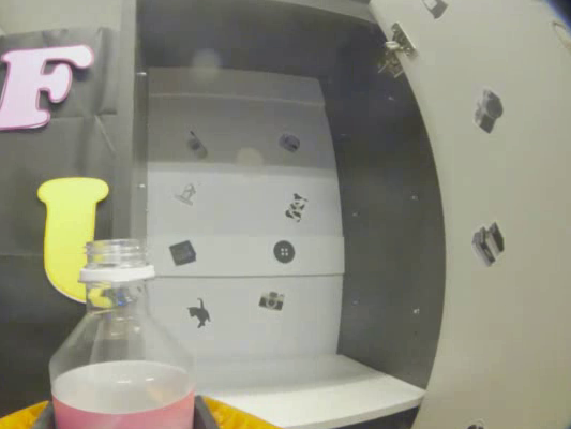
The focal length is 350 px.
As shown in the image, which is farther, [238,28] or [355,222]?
[355,222]

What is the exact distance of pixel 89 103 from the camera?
770 millimetres

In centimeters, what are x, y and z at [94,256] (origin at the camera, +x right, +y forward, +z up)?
(-7.1, 11.3, -1.8)

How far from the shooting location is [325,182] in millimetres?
698

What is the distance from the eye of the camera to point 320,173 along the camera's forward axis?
0.700m

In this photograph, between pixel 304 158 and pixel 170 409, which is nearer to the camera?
pixel 170 409

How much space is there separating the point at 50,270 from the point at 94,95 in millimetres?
558

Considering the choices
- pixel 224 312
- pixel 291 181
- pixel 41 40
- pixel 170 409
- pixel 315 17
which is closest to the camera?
pixel 170 409

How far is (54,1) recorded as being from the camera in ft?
5.608

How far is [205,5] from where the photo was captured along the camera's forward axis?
419 millimetres

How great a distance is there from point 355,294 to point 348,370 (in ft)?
0.524

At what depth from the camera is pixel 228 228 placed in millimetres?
614

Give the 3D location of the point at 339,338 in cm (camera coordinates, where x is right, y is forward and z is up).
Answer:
(12.6, 64.5, -26.5)

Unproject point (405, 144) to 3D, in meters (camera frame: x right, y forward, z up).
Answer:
(0.192, 0.491, 0.115)

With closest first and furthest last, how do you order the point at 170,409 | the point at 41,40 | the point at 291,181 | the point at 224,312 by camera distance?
the point at 170,409
the point at 224,312
the point at 291,181
the point at 41,40

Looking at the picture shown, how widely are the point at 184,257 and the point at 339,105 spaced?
463 millimetres

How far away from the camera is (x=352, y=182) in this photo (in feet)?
2.136

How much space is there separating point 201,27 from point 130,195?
1.321ft

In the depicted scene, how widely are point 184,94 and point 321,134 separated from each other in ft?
0.982

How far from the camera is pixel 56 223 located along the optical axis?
0.637 metres

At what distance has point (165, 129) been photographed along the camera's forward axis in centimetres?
61.4

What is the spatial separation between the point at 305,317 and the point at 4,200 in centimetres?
75.0

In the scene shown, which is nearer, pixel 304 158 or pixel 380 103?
pixel 380 103
